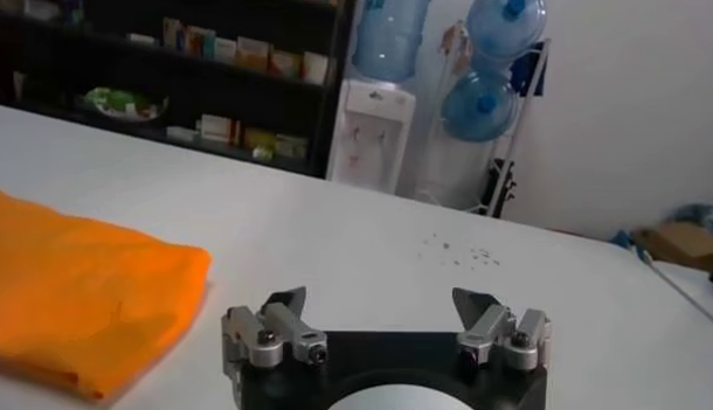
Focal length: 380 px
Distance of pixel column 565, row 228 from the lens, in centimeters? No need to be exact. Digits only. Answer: 203
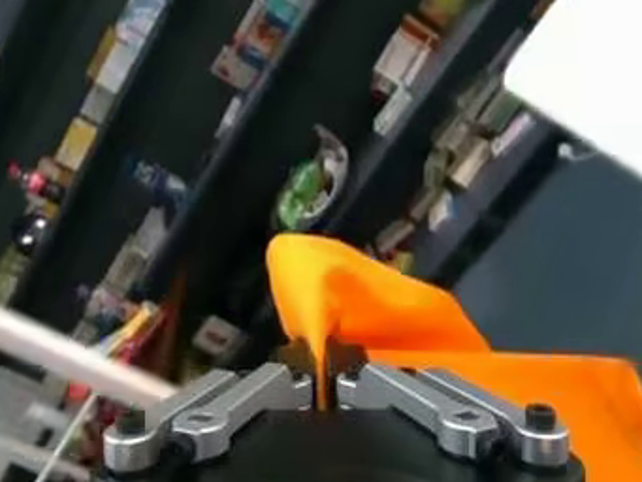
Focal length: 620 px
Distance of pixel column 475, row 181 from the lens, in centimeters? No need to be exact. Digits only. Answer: 176
